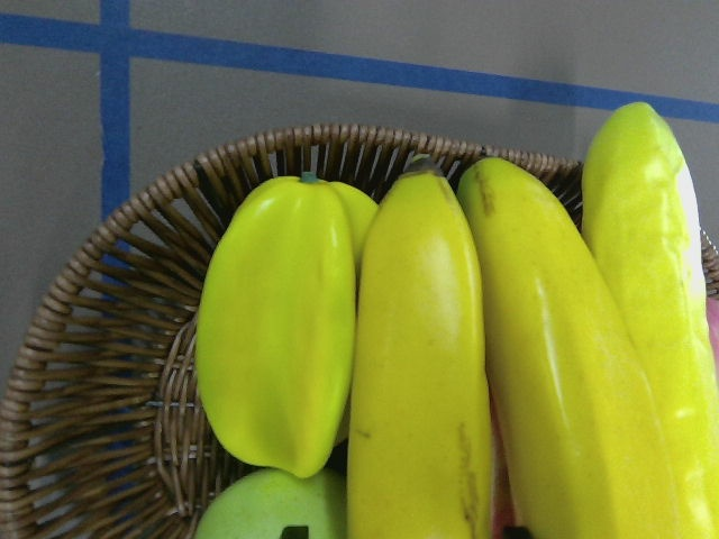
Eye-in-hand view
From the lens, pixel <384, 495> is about 13.4 cm away.
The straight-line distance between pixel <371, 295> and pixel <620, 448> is 7.6 cm.
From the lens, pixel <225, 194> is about 17.7 cm away.
